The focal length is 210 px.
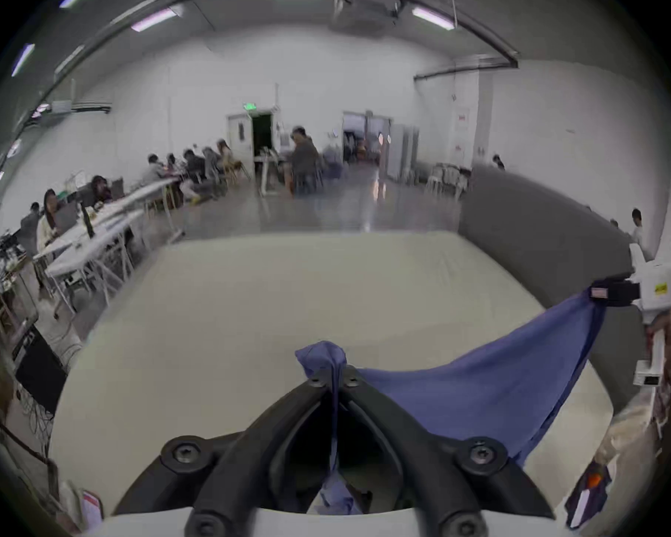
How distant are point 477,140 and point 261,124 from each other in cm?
701.8

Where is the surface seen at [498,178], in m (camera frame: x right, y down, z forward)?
(0.901, -0.503, 0.870)

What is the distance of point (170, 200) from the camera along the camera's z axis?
3.42 m

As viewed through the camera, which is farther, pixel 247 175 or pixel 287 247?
pixel 247 175

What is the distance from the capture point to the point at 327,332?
1.907 ft

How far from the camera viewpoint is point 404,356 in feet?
1.70

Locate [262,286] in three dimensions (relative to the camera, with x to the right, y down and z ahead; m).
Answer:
(-0.268, 0.064, 0.739)

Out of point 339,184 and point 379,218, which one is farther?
point 339,184

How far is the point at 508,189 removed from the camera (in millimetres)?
821

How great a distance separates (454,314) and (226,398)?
73.5 cm

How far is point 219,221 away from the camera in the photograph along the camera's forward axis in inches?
109.42

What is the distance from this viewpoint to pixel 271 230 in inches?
100.53

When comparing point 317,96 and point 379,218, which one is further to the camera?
point 317,96

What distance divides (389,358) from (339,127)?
7.00 metres

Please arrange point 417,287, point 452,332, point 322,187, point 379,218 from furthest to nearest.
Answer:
point 322,187
point 379,218
point 417,287
point 452,332

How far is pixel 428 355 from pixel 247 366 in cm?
48.2

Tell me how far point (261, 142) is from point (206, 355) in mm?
6710

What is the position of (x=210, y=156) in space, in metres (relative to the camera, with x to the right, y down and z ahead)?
(-2.480, -2.257, 3.370)

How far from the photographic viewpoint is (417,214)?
3507 millimetres

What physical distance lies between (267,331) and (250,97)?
22.820 ft

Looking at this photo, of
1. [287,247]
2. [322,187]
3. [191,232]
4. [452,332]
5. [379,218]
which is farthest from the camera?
[322,187]

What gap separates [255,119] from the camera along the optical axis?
5.00 m

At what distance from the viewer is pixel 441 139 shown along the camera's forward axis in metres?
6.40
